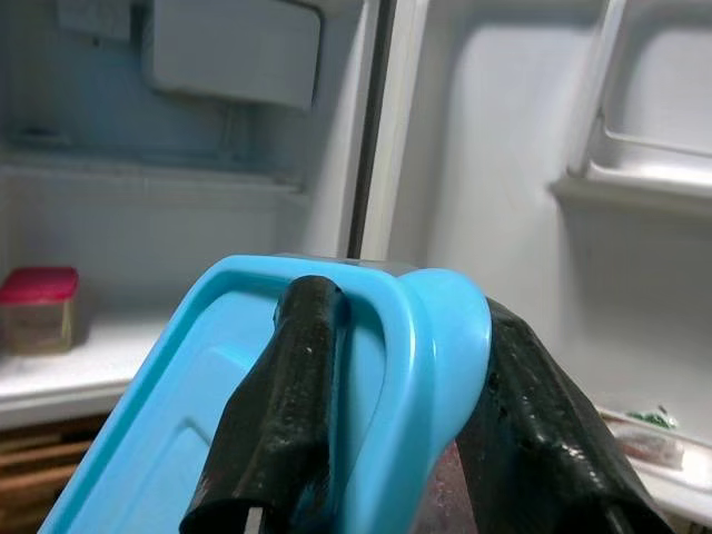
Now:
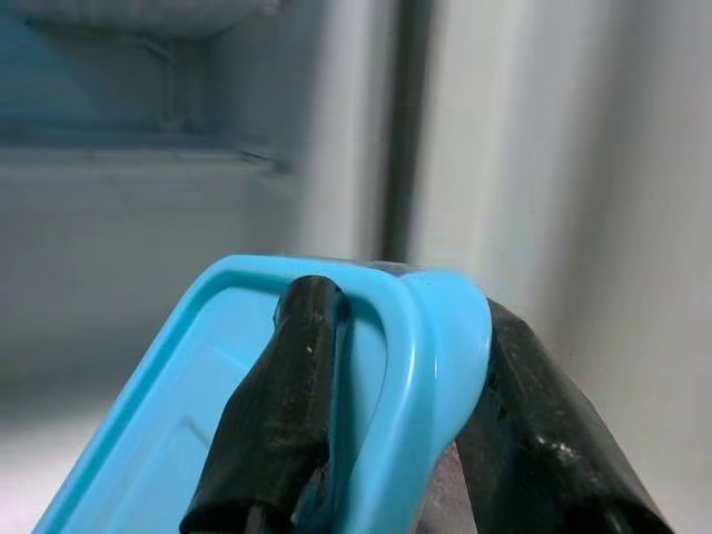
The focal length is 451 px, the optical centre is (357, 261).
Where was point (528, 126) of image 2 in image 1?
[409, 184]
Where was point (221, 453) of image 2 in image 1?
on the gripper
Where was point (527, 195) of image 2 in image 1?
[409, 212]
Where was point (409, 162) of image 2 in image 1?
[366, 194]
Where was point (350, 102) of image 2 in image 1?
[341, 162]
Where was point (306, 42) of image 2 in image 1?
[321, 127]
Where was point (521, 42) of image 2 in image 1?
[407, 152]
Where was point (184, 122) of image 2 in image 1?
[233, 153]
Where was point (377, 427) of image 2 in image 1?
on the gripper
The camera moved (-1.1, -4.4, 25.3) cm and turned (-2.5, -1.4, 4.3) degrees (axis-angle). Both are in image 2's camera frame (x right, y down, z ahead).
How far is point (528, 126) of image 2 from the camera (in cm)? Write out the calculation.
Same point in image 1: (409, 184)
Lens distortion: small
With the camera's turn undone = (409, 184) rotated by (2.5, 1.4, -4.3) degrees = (414, 159)
Shift in x = 414 - 528 = -114 px
Pixels from centre = 414 - 357 = 57 px
Depth = (focal length × move right - pixels from centre × move ahead) / shift = (451 × (-1.1) - 57 × 25.3) / (-114) = (-496.1 - 1442.1) / (-114) = -1938.2 / (-114) = 17.0 cm
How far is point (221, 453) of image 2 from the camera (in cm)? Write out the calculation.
Same point in image 1: it moves with the camera, so can't triangulate
Estimated depth ≈ 5.9 cm
